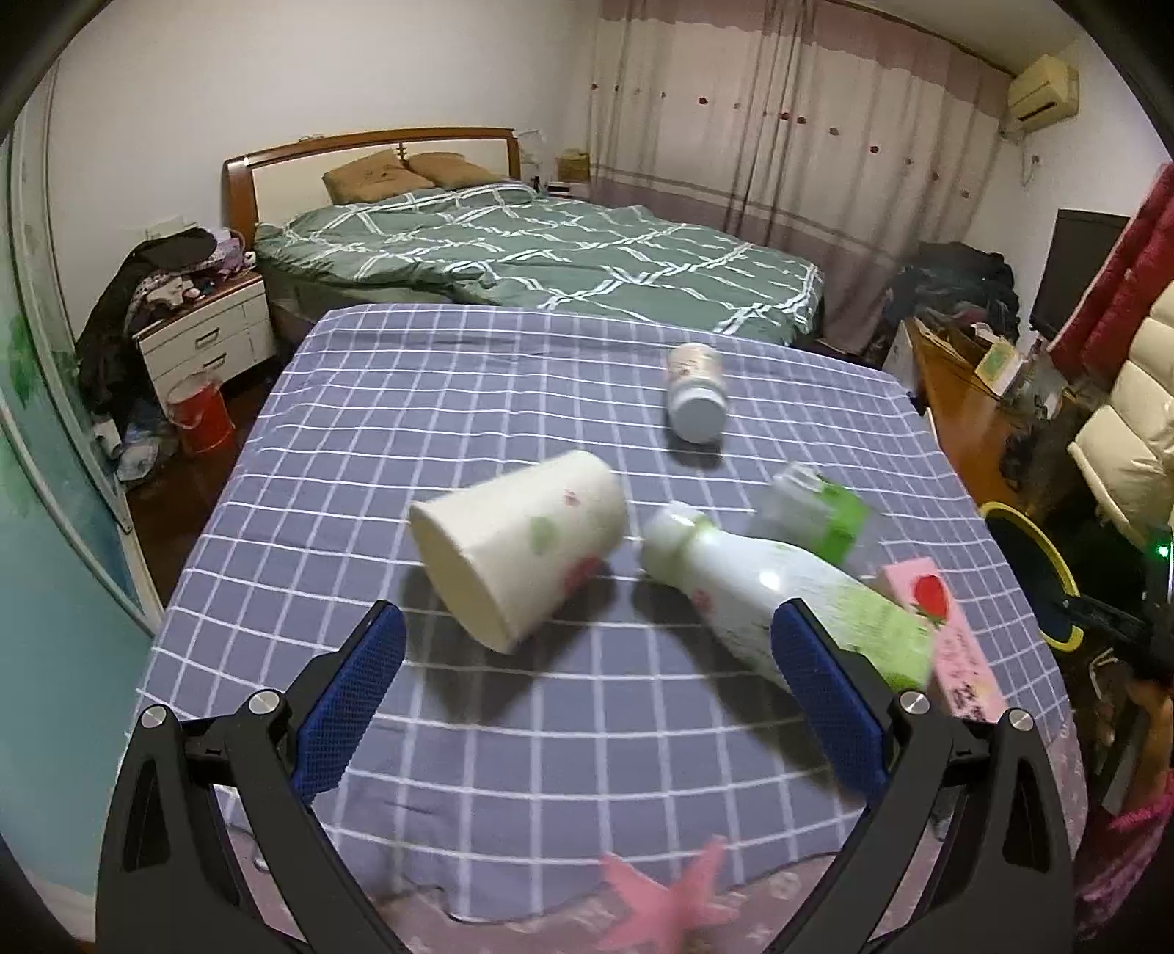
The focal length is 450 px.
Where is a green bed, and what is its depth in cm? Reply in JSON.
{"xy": [544, 250], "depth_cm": 127.4}
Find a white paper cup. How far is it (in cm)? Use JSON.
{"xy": [522, 547], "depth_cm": 17.0}
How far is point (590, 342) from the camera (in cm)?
39.7
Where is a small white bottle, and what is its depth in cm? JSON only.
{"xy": [695, 393], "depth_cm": 29.9}
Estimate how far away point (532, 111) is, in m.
2.353
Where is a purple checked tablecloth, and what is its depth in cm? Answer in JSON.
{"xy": [456, 412], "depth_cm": 31.8}
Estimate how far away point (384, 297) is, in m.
1.064
